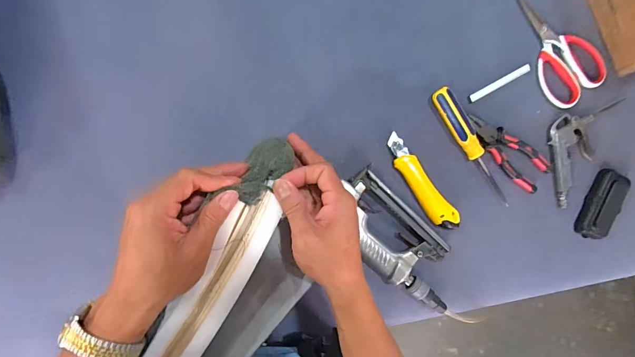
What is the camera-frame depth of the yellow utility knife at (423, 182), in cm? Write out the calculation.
Edges: (387, 140), (455, 228)
Physical size across the line of sight ≈ 16.7 cm
Size in the image = sqrt((455 - 387)^2 + (228 - 140)^2) = 111 px
Focal length ≈ 360 px
Distance = focal length * physical size / size in the image = 360 * 16.7 / 111 = 54.2 cm
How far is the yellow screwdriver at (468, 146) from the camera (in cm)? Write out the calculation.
Edges: (436, 90), (507, 205)
Physical size across the line of sight ≈ 19.8 cm
Size in the image = sqrt((507 - 436)^2 + (205 - 90)^2) = 135 px
Distance = focal length * physical size / size in the image = 360 * 19.8 / 135 = 52.8 cm
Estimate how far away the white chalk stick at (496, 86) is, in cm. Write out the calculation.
Edges: (468, 100), (530, 66)
Physical size across the line of sight ≈ 10.6 cm
Size in the image = sqrt((530 - 468)^2 + (100 - 66)^2) = 71 px
Distance = focal length * physical size / size in the image = 360 * 10.6 / 71 = 53.7 cm
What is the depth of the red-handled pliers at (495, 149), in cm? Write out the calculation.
Edges: (470, 113), (547, 173)
Physical size across the line of sight ≈ 14.7 cm
Size in the image = sqrt((547 - 470)^2 + (173 - 113)^2) = 98 px
Distance = focal length * physical size / size in the image = 360 * 14.7 / 98 = 54.0 cm
